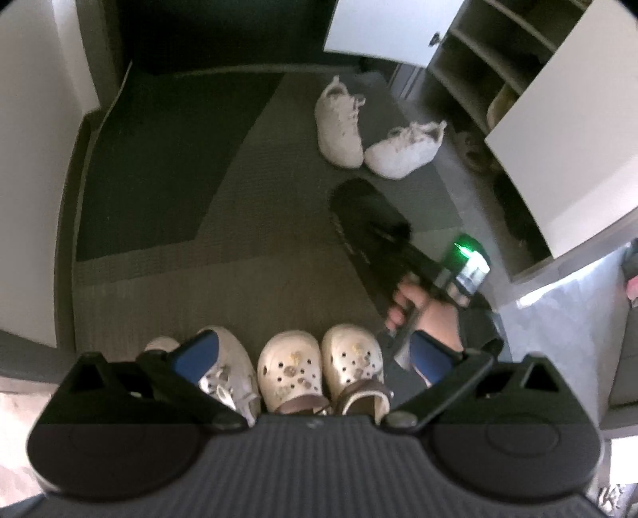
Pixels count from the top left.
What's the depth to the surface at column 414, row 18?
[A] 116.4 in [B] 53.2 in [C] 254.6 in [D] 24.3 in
D
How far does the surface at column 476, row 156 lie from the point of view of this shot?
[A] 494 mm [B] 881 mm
B
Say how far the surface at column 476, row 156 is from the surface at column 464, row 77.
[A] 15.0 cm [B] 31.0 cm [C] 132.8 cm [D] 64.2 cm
B
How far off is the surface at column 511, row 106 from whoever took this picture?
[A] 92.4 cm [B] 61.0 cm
B
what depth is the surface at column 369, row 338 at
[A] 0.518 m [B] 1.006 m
A
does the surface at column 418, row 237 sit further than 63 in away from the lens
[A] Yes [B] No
B
